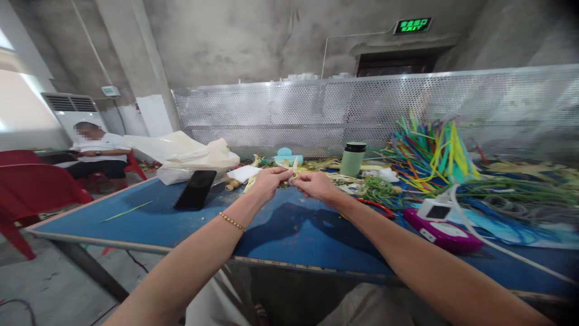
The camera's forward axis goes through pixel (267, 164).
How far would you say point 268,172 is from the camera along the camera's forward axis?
338mm

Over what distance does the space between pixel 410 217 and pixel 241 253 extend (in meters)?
0.370

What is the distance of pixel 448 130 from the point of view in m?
0.579

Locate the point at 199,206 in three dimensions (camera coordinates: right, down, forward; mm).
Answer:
(-186, 154, 387)

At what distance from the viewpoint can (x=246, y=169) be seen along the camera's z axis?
56.7 cm

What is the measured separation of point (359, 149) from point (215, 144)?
1.632ft

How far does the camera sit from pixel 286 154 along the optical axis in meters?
0.752

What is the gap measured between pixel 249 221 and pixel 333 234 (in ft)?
0.572

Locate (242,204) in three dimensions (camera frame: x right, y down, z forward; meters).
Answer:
(-0.048, 0.100, 0.265)

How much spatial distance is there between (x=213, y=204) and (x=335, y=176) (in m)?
0.459

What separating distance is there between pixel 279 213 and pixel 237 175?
25.0 cm

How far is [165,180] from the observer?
535 millimetres

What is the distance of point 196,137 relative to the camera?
81.7cm

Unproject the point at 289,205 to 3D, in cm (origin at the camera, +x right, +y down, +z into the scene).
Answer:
(6.0, 15.1, 39.0)

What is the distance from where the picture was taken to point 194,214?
35.9 centimetres

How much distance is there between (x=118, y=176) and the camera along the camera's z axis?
200.5 cm

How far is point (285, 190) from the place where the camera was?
472 mm
